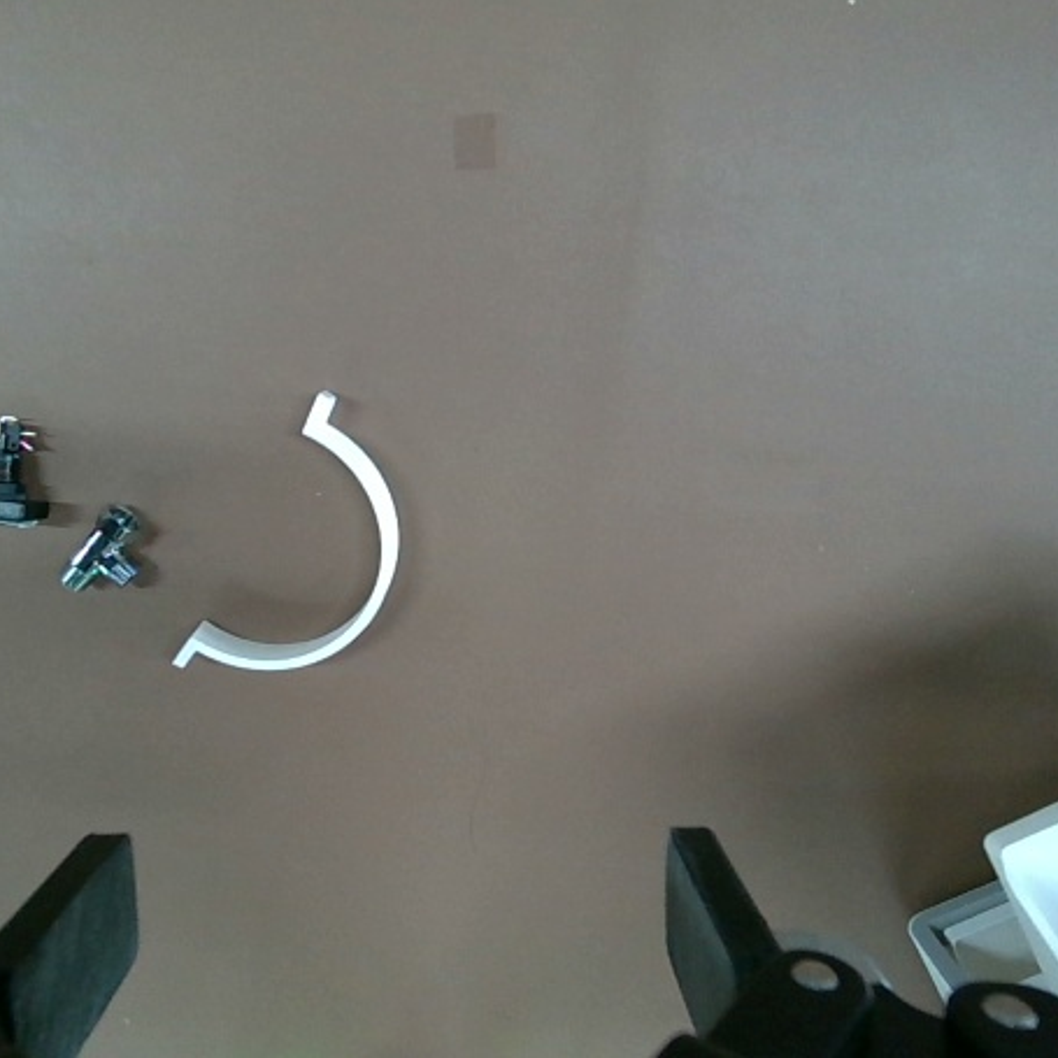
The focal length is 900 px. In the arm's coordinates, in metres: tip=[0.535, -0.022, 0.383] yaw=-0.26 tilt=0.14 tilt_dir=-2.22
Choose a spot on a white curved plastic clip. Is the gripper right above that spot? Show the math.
White curved plastic clip: pixel (210, 640)
Where the gripper would land: (480, 470)
Offset right in the picture ~ -0.172 m
Offset up in the picture ~ -0.105 m
Picture right, in the arm's axes = (cos(yaw), sin(yaw)) = (cos(-0.26), sin(-0.26)) = (0.966, -0.257)
Picture up, in the arm's axes = (-sin(yaw), cos(yaw)) = (0.257, 0.966)
Move = offset right * picture right + offset up * picture up = -0.172 * (0.966, -0.257) + (-0.105) * (0.257, 0.966) = (-0.193, -0.057) m
New position = tip + move = (0.535, -0.022) + (-0.193, -0.057) = (0.342, -0.079) m
Length of the move = sqrt((-0.193)**2 + (-0.057)**2) = 0.201 m
Lined up (within 0.02 m)? 0.201 >= 0.02, so no
